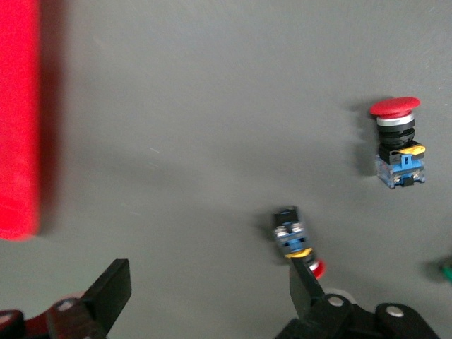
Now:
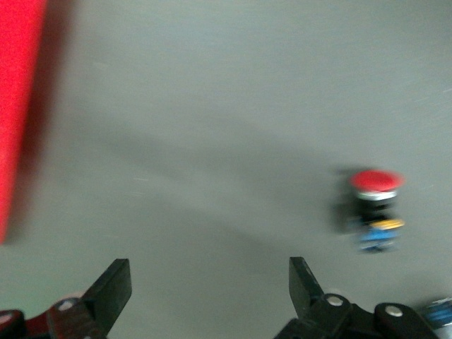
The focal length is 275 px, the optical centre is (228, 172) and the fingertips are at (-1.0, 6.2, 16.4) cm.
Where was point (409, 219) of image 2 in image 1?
[440, 145]
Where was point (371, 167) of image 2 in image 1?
[388, 95]
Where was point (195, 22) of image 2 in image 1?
out of view
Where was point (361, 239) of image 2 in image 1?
[389, 172]
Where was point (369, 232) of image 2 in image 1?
[396, 161]
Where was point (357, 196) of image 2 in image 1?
[378, 128]
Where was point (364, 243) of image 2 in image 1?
[393, 175]
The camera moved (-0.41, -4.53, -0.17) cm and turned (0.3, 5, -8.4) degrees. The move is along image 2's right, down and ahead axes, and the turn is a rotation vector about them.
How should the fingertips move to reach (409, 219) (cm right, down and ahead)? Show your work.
In image 1: (440, 145)
Lens distortion: small
Without the rotation = (440, 145) rotated by (-0.3, -5, 8.4) degrees = (406, 176)
Shift in y = 176 - 219 = -43 px
Pixels from centre = 176 - 172 = 4 px
Depth = (focal length * move down - pixels from centre * move ahead) / shift = (275 * (-4.53) - 4 * (-0.17)) / (-43) = (-1245.75 - (-0.68)) / (-43) = -1245.07 / (-43) = 29.0 cm
Right of the camera: about 19.4 cm
Down from the camera: about 5.1 cm
Offset = (right, down, depth) - fingertips = (19.4, 5.1, 29.0) - (-1.0, 6.2, 16.4) = (20.4, -1.1, 12.6) cm
Between the fingers? no
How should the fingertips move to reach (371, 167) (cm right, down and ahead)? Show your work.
In image 1: (388, 95)
Lens distortion: small
Without the rotation = (388, 95) rotated by (-0.3, -5, 8.4) degrees = (366, 121)
Shift in y = 121 - 167 = -46 px
Pixels from centre = 121 - 172 = -51 px
Depth = (focal length * move down - pixels from centre * move ahead) / shift = (275 * (-4.53) - (-51) * (-0.17)) / (-46) = (-1245.75 - 8.67) / (-46) = -1254.42 / (-46) = 27.3 cm
Right of the camera: about 14.3 cm
Down from the camera: about -0.5 cm
Offset = (right, down, depth) - fingertips = (14.3, -0.5, 27.3) - (-1.0, 6.2, 16.4) = (15.3, -6.7, 10.9) cm
Between the fingers? no
